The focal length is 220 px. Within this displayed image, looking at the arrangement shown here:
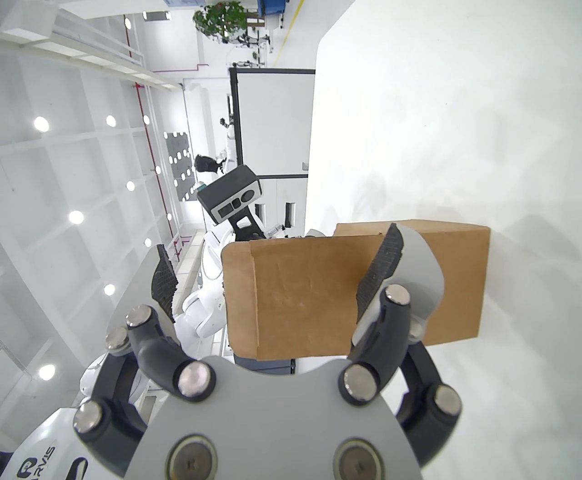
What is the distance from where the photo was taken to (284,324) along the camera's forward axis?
0.133 meters

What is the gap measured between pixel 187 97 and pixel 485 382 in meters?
6.717

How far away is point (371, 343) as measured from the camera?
0.065 meters

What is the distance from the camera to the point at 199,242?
636.7 centimetres

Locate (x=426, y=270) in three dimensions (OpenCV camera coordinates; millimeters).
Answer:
(55, 14, 79)

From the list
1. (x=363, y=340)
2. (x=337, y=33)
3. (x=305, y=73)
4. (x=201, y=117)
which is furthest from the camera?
(x=201, y=117)

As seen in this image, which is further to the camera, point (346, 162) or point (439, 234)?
point (346, 162)

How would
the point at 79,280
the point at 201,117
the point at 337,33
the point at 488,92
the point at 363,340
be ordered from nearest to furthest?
1. the point at 363,340
2. the point at 488,92
3. the point at 337,33
4. the point at 79,280
5. the point at 201,117

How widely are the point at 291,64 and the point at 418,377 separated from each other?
4.108 meters

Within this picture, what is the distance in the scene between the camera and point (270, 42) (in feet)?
14.214

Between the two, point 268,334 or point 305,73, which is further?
point 305,73

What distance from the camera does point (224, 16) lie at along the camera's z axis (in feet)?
11.248

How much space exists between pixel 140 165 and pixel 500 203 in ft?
20.351

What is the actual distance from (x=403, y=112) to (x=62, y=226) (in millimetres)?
4471

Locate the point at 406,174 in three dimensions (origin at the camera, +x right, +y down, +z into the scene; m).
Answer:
(0.129, -0.059, 0.218)

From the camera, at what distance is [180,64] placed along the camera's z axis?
16.320ft

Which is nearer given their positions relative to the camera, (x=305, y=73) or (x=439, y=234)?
(x=439, y=234)

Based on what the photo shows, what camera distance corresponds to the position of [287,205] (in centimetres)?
93.5

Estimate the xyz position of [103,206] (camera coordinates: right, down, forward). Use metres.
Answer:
(-3.273, -0.469, 3.987)

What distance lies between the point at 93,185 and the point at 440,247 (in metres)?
5.055

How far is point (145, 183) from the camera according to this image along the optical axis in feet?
16.883

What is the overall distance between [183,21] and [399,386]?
681.3 cm

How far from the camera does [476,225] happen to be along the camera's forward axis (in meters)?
0.144
